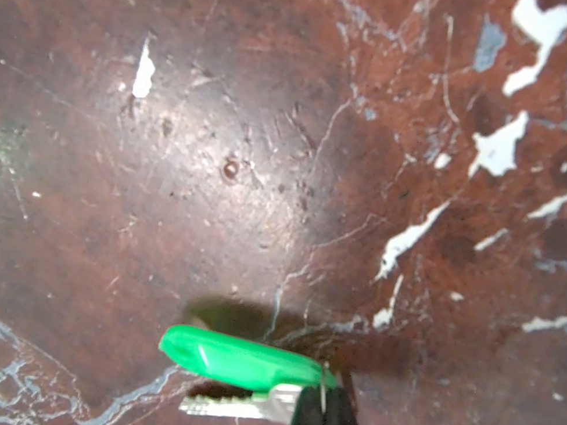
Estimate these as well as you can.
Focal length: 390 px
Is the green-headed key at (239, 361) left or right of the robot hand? left
